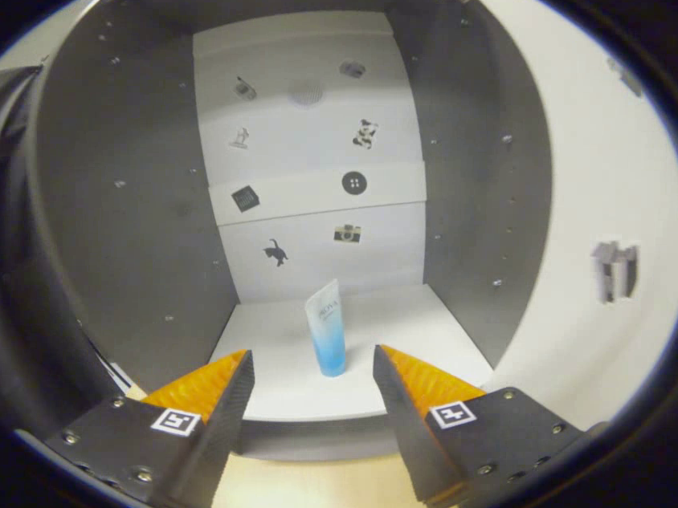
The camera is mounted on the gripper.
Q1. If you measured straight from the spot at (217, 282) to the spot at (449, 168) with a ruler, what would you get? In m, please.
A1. approximately 0.373 m

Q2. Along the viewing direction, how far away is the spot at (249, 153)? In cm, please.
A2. approximately 35.0 cm

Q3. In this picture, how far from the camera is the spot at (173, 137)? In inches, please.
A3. approximately 9.8 in

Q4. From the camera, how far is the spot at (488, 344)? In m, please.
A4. approximately 0.244 m

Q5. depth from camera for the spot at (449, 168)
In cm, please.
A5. approximately 30.3 cm

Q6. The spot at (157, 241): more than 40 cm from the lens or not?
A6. no

